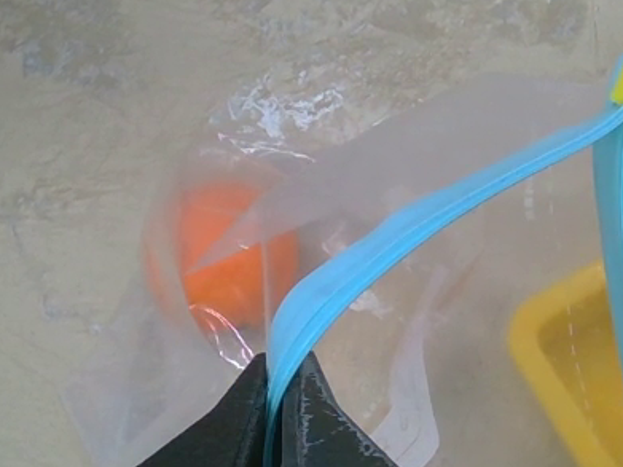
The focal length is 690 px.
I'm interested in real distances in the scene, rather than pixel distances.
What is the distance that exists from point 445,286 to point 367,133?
3.73 inches

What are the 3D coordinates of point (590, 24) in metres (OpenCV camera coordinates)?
(0.149, -0.112, 0.364)

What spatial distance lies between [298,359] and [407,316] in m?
0.231

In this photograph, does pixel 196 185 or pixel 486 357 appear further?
pixel 196 185

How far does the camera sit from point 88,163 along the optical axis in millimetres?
412

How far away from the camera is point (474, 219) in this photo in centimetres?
35.3

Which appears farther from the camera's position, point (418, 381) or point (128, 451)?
point (128, 451)

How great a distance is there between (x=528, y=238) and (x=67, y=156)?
0.892ft

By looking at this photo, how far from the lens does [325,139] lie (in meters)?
0.382

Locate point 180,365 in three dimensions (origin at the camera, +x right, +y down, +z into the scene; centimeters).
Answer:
(-7.0, 7.1, 36.8)

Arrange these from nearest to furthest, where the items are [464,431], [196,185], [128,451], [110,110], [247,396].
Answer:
[247,396] < [464,431] < [128,451] < [196,185] < [110,110]

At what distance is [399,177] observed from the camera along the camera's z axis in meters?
0.366

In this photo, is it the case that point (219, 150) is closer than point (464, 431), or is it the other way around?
point (464, 431)

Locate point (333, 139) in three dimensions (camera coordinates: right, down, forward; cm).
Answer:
(1.3, -5.2, 38.1)

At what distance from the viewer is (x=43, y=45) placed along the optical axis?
1.451 feet

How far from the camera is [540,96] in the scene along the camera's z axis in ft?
1.182

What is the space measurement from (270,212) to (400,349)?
0.337 feet

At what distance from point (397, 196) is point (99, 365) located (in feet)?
0.617

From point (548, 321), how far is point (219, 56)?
24.8cm

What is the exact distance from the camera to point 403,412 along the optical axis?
337 millimetres

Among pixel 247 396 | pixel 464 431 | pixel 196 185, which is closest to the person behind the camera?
pixel 247 396

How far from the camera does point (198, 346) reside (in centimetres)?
36.9

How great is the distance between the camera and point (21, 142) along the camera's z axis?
1.403 ft
